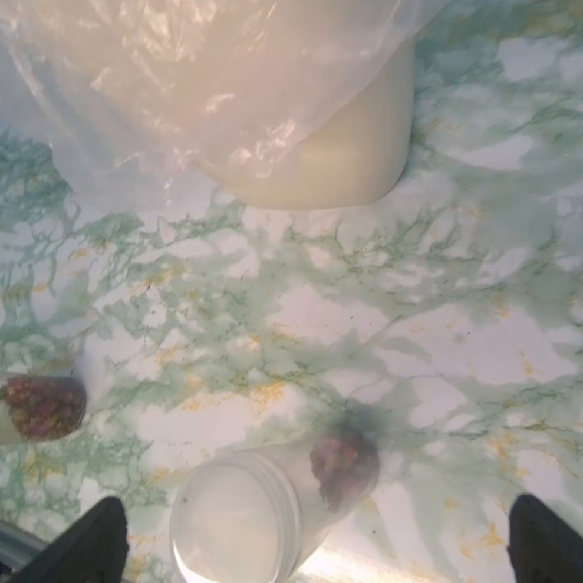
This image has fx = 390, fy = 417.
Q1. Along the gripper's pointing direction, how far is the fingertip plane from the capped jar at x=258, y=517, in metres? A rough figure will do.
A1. 0.04 m

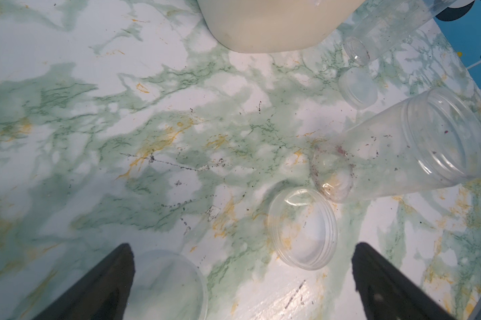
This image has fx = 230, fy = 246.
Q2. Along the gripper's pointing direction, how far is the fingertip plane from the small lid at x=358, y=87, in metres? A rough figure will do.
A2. 0.24 m

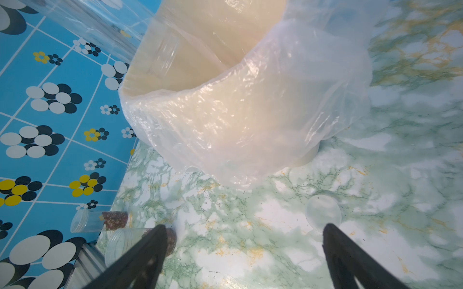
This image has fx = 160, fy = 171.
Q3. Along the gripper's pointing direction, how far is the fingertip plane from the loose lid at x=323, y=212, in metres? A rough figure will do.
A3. 0.13 m

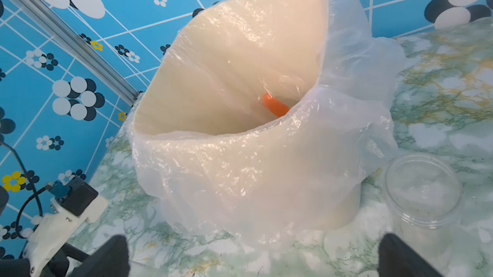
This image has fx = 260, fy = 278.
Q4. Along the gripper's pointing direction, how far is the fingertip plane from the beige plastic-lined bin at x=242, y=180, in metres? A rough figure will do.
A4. 0.08 m

